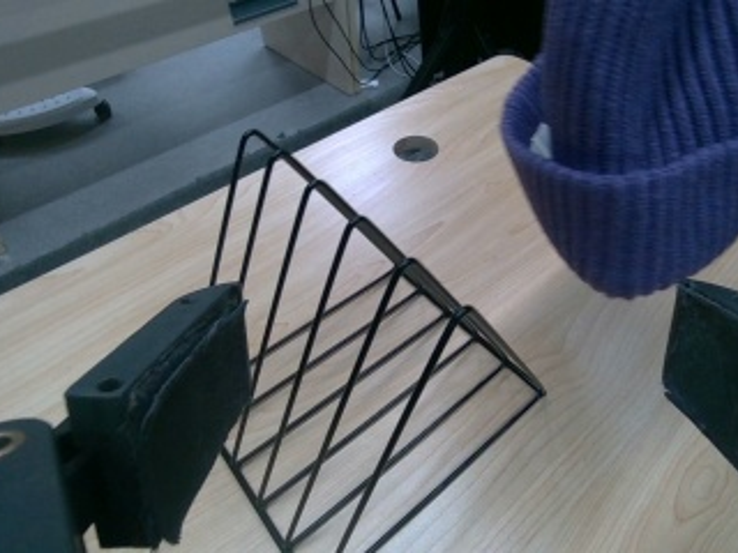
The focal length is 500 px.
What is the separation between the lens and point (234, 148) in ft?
5.17

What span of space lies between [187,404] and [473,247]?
0.39m

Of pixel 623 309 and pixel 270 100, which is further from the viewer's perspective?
pixel 270 100

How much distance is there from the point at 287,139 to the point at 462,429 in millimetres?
1413

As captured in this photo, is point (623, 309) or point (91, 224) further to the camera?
point (91, 224)

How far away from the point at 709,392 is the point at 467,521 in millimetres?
248

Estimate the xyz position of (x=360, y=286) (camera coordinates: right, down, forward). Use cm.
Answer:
(-0.6, 0.9, 41.8)

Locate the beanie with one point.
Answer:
[658,139]

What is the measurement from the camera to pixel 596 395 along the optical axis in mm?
338

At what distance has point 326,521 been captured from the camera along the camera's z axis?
300mm

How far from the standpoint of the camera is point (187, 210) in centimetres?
49.5

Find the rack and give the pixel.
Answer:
(377, 346)

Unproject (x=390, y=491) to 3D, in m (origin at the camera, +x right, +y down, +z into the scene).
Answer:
(0.014, 0.133, 0.308)

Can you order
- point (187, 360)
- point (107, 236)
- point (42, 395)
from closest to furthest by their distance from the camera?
point (187, 360) → point (42, 395) → point (107, 236)

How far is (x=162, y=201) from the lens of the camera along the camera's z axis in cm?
143.0

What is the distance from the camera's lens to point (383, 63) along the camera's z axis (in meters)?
1.83

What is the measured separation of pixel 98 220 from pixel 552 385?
4.502 ft

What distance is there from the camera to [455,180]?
1.641 feet

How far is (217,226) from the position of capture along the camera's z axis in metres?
0.48
